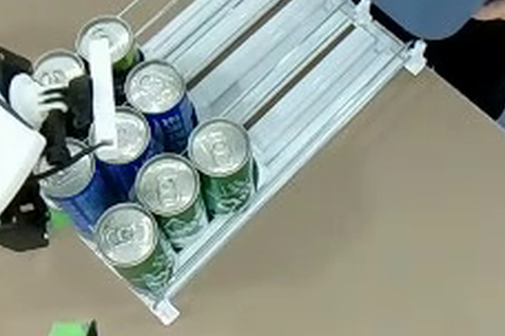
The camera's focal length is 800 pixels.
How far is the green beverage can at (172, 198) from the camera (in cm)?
64.6
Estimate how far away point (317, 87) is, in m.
0.82
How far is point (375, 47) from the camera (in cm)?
83.7
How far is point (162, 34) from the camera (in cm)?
83.6
